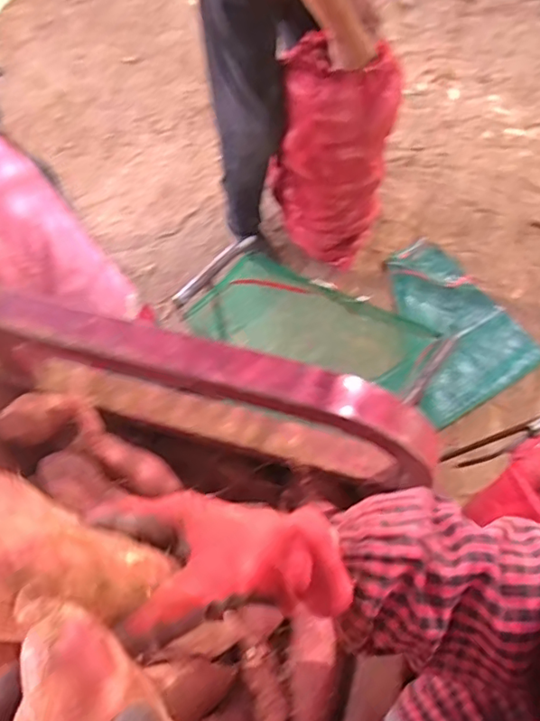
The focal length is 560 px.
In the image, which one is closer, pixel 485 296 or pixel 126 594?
pixel 126 594

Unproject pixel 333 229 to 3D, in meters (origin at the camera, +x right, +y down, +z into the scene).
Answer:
(0.196, -0.405, 1.733)

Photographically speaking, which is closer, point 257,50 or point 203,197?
point 257,50

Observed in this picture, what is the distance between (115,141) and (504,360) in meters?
1.608

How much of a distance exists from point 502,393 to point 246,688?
1.356 meters

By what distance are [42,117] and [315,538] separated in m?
2.370

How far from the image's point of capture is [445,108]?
2.289m

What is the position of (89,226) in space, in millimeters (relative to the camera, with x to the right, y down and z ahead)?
(-632, -470, 1970)

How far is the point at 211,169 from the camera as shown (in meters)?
2.082

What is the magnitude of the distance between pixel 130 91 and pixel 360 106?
126.7cm

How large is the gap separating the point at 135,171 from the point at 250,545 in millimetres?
1975

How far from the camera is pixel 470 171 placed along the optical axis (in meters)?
2.160

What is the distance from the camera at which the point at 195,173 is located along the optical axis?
6.772ft

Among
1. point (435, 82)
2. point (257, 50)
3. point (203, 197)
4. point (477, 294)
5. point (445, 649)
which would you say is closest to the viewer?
point (445, 649)

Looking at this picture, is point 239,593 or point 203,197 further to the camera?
point 203,197

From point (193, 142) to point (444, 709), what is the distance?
2105mm

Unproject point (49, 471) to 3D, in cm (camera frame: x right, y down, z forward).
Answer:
(-22.4, 11.2, 57.1)

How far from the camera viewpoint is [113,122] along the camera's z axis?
219.6 centimetres

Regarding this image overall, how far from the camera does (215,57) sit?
4.409 ft

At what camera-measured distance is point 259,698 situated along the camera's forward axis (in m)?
0.503

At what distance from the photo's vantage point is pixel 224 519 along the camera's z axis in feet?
1.073

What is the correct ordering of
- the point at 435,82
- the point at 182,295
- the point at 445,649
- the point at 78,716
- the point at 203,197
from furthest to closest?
the point at 435,82 → the point at 203,197 → the point at 182,295 → the point at 445,649 → the point at 78,716

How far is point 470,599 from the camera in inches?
13.16
